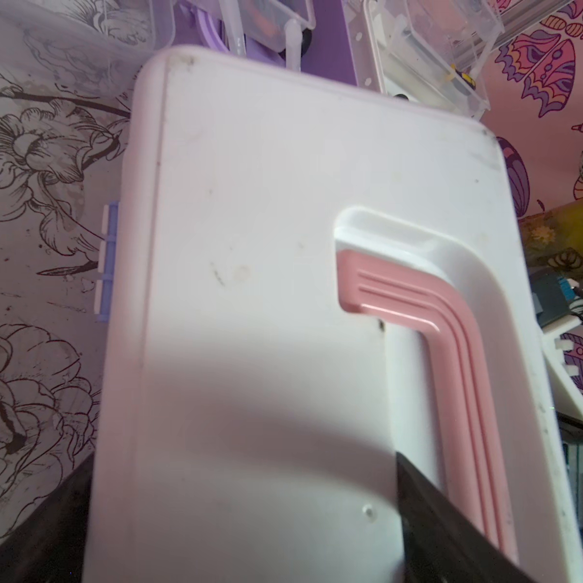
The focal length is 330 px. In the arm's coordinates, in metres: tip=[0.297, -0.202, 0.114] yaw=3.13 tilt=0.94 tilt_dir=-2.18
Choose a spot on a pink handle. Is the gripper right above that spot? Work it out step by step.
Pink handle: pixel (394, 292)
Spot straight below the gripper: (248, 470)
Gap right in the picture ≈ 0.024 m
Gap up in the picture ≈ 0.046 m
Picture right, in the arm's axes = (cos(yaw), sin(yaw)) = (cos(3.13), sin(3.13)) = (-1.000, 0.012)
Picture up, in the arm's axes = (-sin(yaw), cos(yaw)) = (-0.012, -1.000)
Move = gap right × picture right + gap up × picture up = 0.024 × (-1.000, 0.012) + 0.046 × (-0.012, -1.000) = (-0.025, -0.046) m
Target = tip + move = (0.297, -0.202) + (-0.025, -0.046) = (0.272, -0.248) m
Length of the move = √((-0.025)² + (-0.046)²) = 0.052 m
Lined up (within 0.02 m)? 0.052 ≥ 0.02, so no
